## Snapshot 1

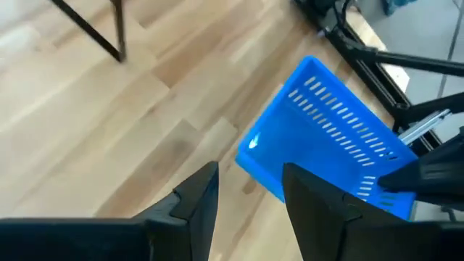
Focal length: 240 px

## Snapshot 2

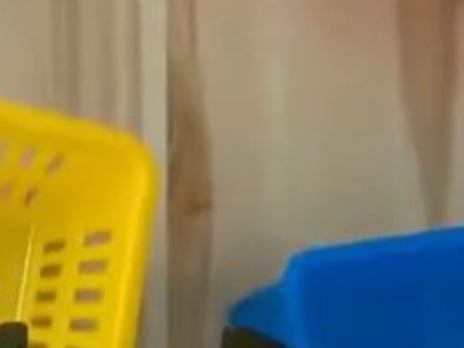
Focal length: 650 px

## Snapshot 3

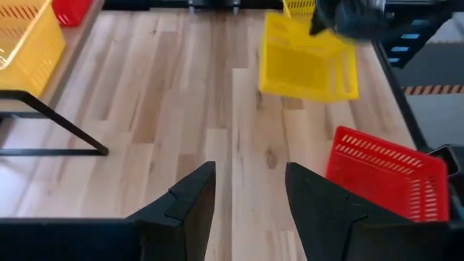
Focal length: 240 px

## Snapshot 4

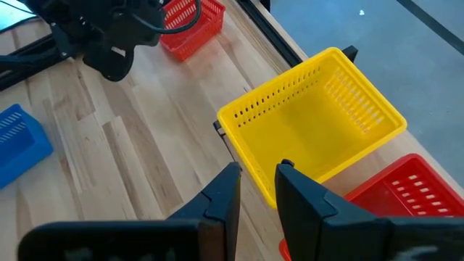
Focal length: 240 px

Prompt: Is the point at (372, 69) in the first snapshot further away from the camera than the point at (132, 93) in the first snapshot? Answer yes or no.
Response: Yes.

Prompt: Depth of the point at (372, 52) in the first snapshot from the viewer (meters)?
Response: 0.531

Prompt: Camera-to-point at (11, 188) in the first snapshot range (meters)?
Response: 0.256

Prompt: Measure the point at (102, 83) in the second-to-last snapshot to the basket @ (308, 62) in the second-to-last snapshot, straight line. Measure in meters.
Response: 0.399

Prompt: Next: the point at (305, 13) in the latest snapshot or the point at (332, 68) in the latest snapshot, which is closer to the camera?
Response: point at (332, 68) in the latest snapshot

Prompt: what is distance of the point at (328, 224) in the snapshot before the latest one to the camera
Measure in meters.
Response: 0.069

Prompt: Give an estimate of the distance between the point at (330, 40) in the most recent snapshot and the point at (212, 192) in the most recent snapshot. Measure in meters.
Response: 1.665

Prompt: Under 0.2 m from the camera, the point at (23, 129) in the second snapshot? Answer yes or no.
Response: Yes.

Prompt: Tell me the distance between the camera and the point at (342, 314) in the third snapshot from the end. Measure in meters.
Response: 0.232

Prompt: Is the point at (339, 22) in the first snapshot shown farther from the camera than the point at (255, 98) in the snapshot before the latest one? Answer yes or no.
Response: Yes.

